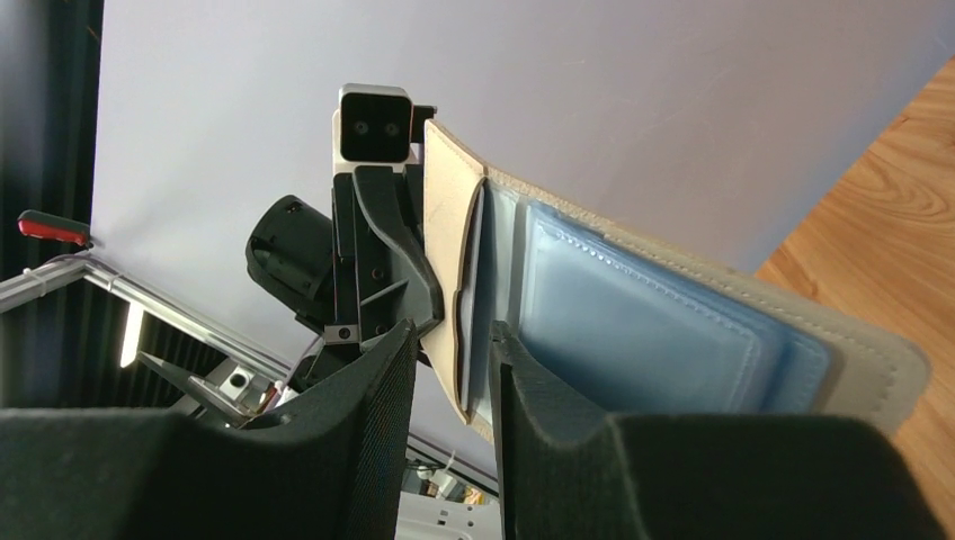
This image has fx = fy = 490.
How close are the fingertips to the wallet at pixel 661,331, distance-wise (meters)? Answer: 0.068 meters
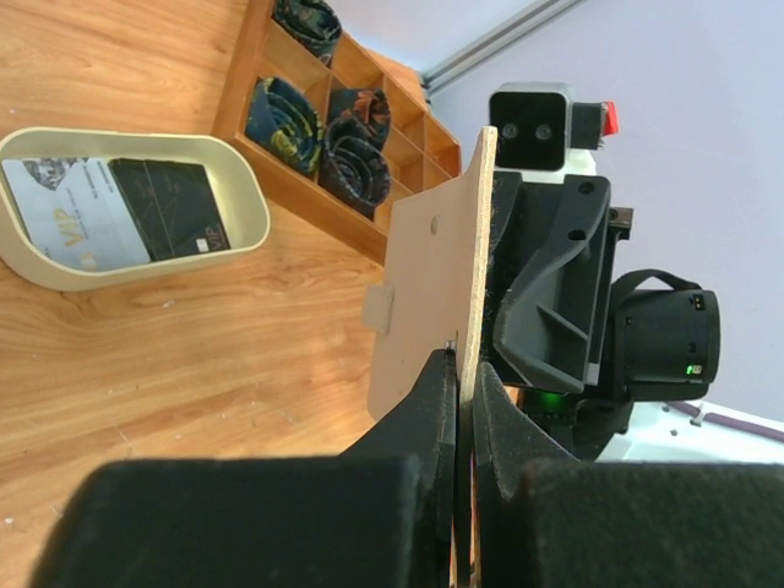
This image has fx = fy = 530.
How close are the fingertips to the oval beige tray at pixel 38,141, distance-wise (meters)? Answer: 0.367 meters
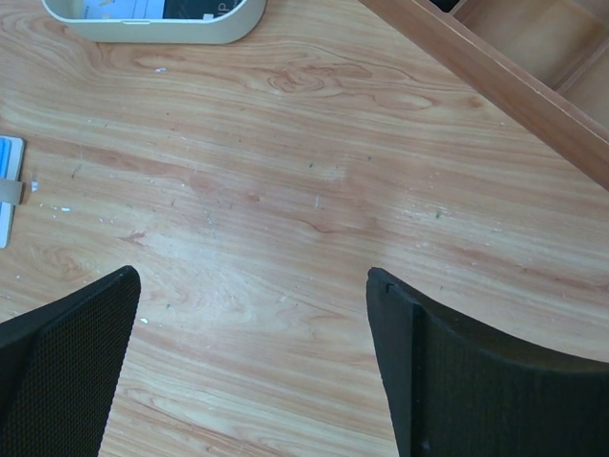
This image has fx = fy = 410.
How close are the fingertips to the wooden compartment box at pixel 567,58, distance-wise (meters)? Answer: 0.298 meters
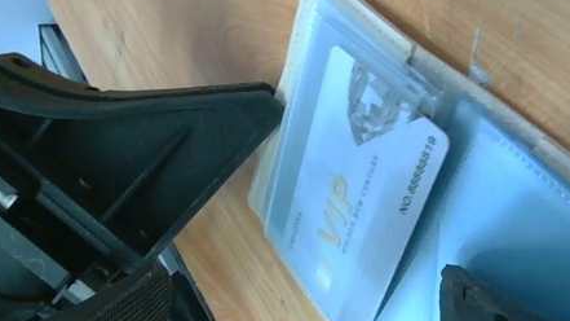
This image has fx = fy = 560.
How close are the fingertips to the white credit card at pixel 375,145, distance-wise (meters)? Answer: 0.043 meters
